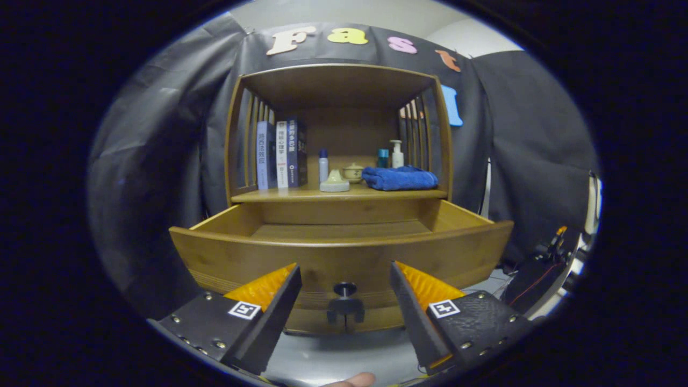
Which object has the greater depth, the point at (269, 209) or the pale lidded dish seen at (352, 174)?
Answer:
The pale lidded dish seen at (352, 174)
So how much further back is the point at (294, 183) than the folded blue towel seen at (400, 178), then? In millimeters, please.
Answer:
About 126 millimeters
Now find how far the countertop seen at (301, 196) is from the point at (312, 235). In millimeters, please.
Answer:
About 129 millimeters
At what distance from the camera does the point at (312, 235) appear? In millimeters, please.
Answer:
About 441 millimeters
